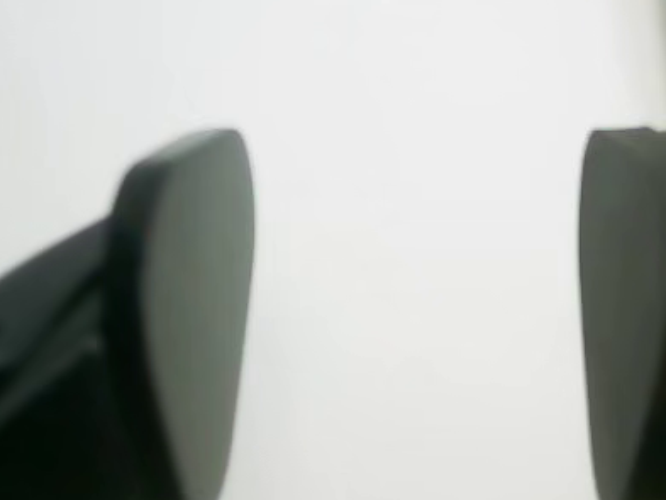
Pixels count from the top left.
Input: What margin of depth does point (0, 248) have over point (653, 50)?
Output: 7cm
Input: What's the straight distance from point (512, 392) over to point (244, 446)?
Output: 7cm
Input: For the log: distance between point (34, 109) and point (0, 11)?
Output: 4cm
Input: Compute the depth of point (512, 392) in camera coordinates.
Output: 21cm
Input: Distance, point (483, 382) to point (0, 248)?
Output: 15cm
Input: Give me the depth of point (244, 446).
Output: 24cm
